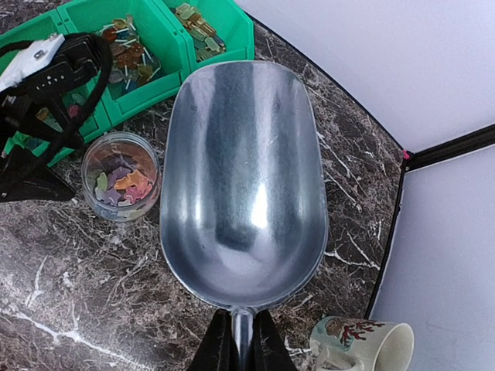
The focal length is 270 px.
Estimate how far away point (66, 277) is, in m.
0.251
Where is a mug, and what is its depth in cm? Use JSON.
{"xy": [348, 344], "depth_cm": 27.9}
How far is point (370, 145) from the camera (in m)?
0.502
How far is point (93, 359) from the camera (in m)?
0.238
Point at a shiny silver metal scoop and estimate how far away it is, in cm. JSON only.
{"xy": [244, 223], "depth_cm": 9.8}
